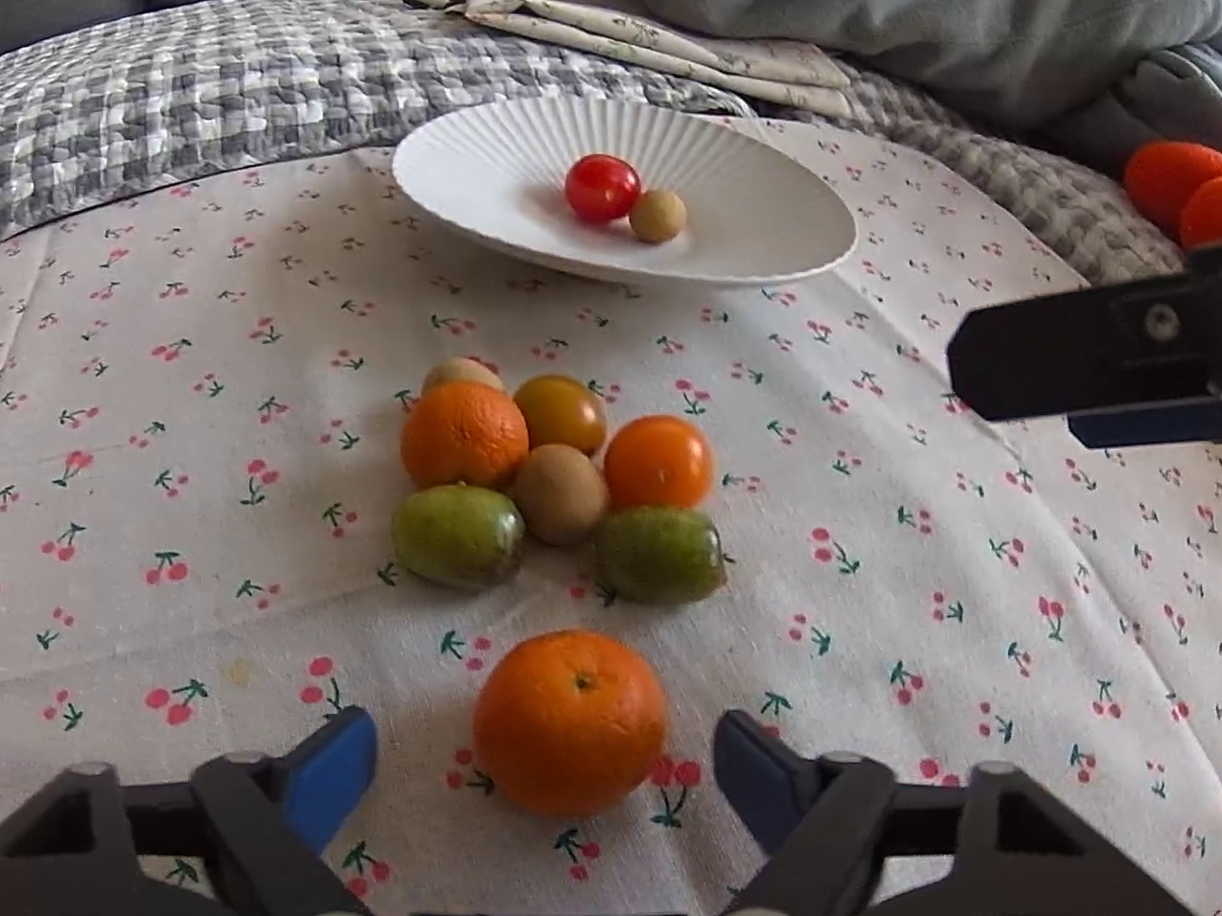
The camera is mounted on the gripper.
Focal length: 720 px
If you stood in front of the camera, facing it, which way, right or left, would you turn your head to look straight at the cherry-print cloth at (96,477)? -> right
Suppose a robot must pull the cherry-print cloth at (96,477), not push it, so it ends up further off-centre in the image. Which side of the cherry-print cloth at (96,477) should the gripper hold, right or left? -> left
Does the red cherry tomato at (602,188) fail to be farther from the camera than the small tan round fruit at (559,494)? -> no
